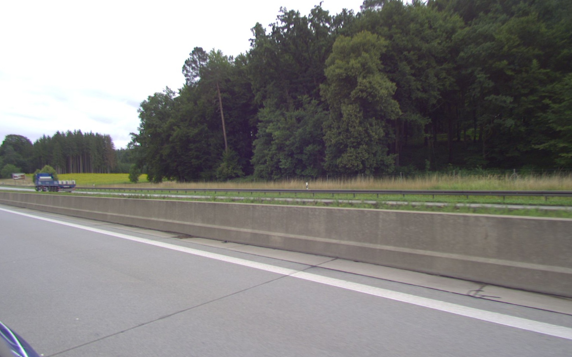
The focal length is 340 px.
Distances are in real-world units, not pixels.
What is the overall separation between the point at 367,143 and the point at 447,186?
14686 mm

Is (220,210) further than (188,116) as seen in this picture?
No

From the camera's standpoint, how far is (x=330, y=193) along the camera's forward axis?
2770 centimetres

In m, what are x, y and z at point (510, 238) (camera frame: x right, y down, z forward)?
(3.14, 0.81, 4.68)

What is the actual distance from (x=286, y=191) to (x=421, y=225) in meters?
25.5

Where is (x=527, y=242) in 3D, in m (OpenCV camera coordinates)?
(3.28, 0.84, 4.56)

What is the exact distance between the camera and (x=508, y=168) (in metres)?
49.2

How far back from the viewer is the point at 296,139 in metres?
48.0

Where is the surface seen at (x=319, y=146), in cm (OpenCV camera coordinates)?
(467, -429, 4624)

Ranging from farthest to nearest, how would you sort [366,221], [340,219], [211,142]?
[211,142] > [340,219] > [366,221]

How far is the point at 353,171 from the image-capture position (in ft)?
131

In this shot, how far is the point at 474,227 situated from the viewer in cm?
497

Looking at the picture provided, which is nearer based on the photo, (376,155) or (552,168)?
(376,155)

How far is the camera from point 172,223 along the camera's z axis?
1030 cm

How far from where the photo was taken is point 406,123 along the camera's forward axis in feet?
142

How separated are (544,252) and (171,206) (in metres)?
9.35

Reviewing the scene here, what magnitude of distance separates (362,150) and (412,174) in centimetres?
1366

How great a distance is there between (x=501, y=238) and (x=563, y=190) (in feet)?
57.8

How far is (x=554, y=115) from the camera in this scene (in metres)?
36.4

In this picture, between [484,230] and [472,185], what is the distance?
877 inches

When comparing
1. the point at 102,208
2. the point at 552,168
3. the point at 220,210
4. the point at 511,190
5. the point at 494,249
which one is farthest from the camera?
the point at 552,168

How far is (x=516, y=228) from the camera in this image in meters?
4.61

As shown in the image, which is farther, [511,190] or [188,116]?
[188,116]
